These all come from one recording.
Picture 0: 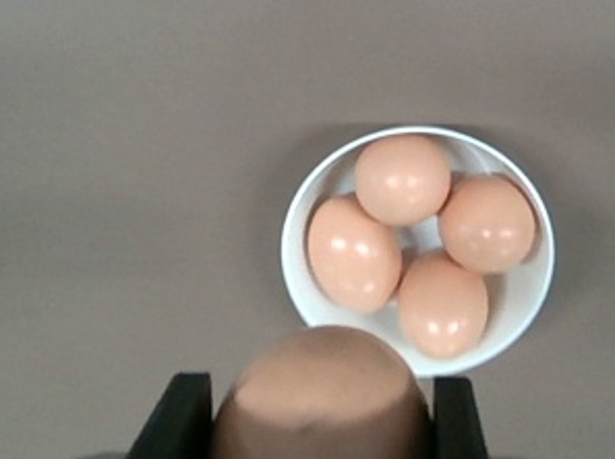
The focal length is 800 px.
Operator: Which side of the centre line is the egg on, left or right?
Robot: Right
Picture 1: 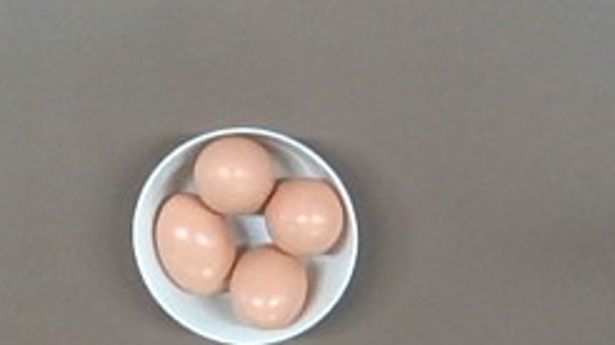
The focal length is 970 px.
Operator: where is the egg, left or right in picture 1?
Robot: Left
